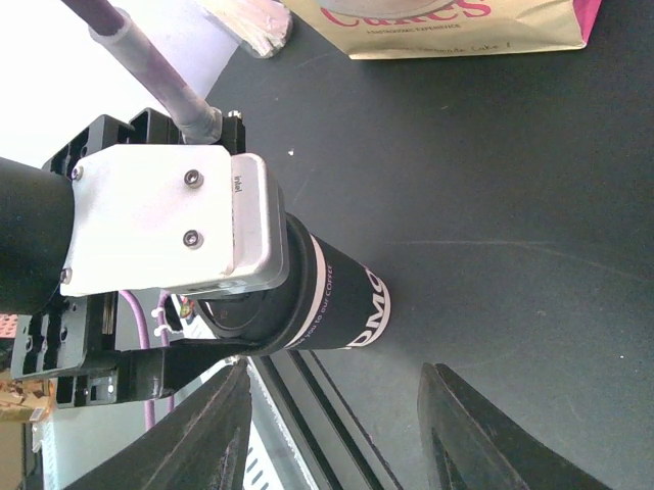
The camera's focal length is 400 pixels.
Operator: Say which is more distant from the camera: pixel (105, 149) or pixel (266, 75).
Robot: Pixel (266, 75).
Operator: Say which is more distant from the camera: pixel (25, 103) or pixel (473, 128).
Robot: Pixel (25, 103).
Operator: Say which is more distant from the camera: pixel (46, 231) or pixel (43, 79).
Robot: Pixel (43, 79).
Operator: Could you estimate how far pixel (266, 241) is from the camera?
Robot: 4.7 inches.
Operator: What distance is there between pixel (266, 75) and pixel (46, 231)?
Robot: 17.0 inches.
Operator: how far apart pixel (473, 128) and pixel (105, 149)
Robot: 10.0 inches.
